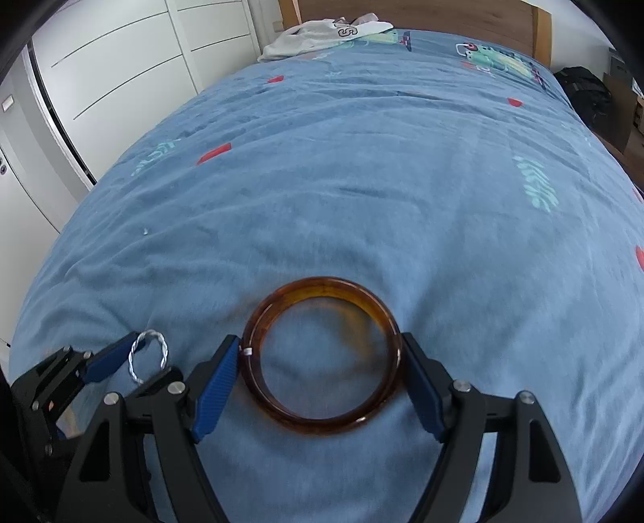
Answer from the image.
Can you estimate how far the surface at (123, 289) is from the surface at (177, 371) (cm)? Return JSON.
=> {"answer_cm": 10.1}
What's the distance from my viewpoint to the surface at (141, 375) (cm)? Return JSON.
=> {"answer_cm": 11.8}
What depth does the camera see the surface at (123, 289) at (cm)? Return JSON.
=> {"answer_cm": 15.9}
How much farther than the surface at (413, 465) is the surface at (361, 172) from the camera (cm)? Return JSON.
=> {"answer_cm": 10.4}
At what distance from the camera does the surface at (355, 69) appear (cm)? Return JSON.
=> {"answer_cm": 41.7}
Is the distance from the camera to the surface at (238, 126) greater than the distance to the surface at (177, 371)? Return JSON.
=> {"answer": true}
How much is the distance from the surface at (361, 172) to the surface at (238, 126) (cm)? Return JSON.
=> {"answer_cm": 21.2}
